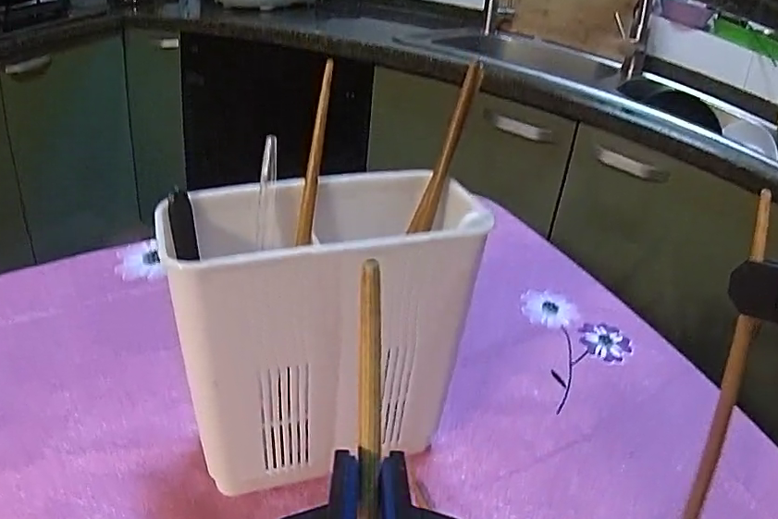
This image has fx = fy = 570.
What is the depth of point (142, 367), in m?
0.377
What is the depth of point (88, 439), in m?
0.322
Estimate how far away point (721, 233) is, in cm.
74.8
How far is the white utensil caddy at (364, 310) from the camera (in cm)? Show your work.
Physical span ~ 13.5 cm
Opposite edges: (181, 352), (476, 285)
Apparent span = sqrt((476 - 181)**2 + (352 - 285)**2) = 303 px
Distance = focal length * physical span / apparent span = 570 * 13.5 / 303 = 25.4 cm
